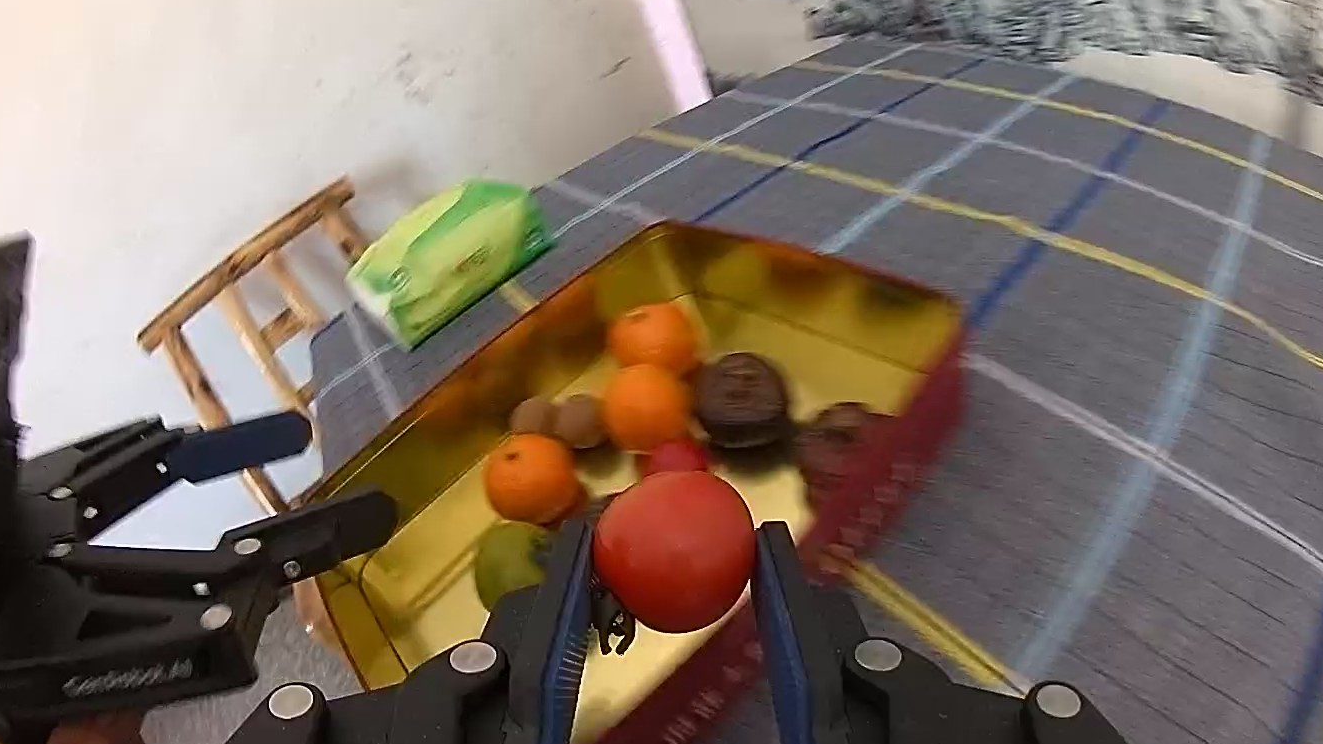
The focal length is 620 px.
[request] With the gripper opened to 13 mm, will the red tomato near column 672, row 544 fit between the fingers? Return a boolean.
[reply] false
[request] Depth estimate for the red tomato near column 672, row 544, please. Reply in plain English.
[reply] The photo places the red tomato near column 672, row 544 at a depth of 104 mm.
